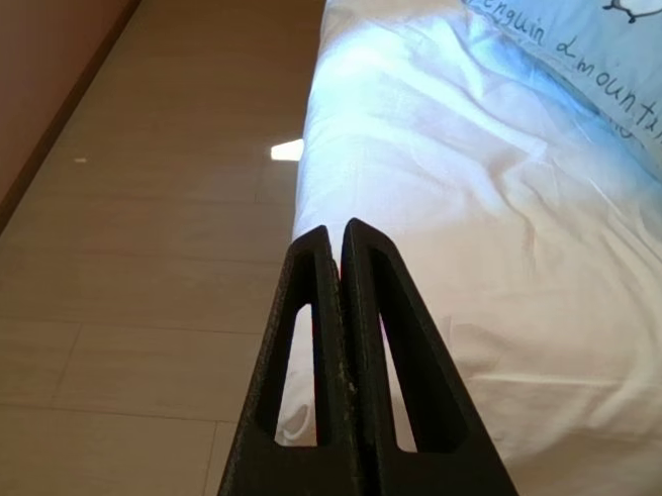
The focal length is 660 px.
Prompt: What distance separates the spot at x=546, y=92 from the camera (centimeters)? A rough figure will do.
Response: Roughly 78 cm from the viewpoint.

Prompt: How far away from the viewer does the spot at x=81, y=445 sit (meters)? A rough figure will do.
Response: Its depth is about 1.05 m.

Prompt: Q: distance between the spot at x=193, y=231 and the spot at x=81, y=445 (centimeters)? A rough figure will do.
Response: Somewhere around 56 cm.

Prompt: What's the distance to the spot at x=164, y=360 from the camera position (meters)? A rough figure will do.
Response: Looks like 1.19 m.

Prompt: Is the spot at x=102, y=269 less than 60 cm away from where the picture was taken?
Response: no

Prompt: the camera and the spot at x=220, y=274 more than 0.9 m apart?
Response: yes

